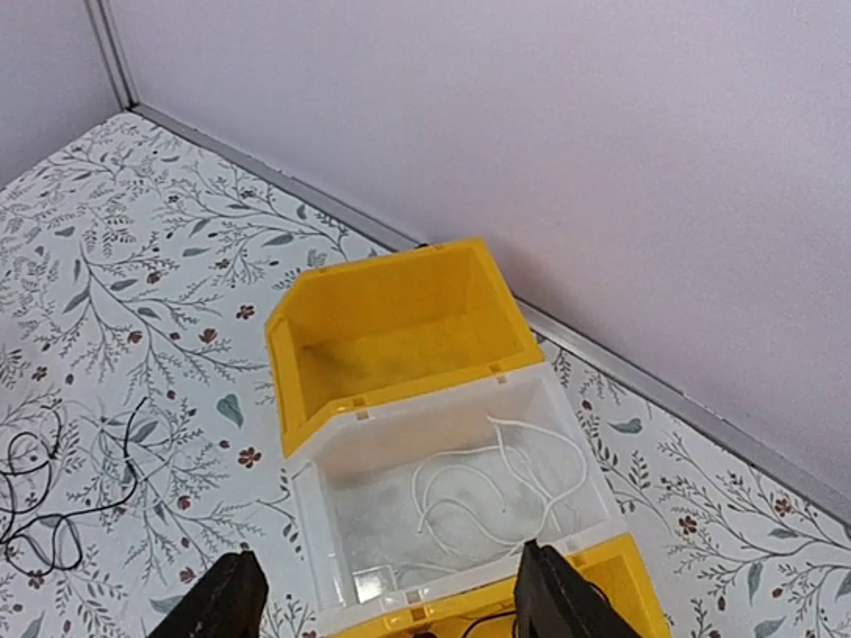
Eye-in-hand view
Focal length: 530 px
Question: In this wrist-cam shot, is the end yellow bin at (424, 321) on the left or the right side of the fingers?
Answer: right

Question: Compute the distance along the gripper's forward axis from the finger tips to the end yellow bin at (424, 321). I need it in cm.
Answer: 33.3 cm

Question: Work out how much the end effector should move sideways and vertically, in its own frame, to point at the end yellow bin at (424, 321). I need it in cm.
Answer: 3.8 cm right, 11.5 cm down

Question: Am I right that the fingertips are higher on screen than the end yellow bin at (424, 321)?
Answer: no

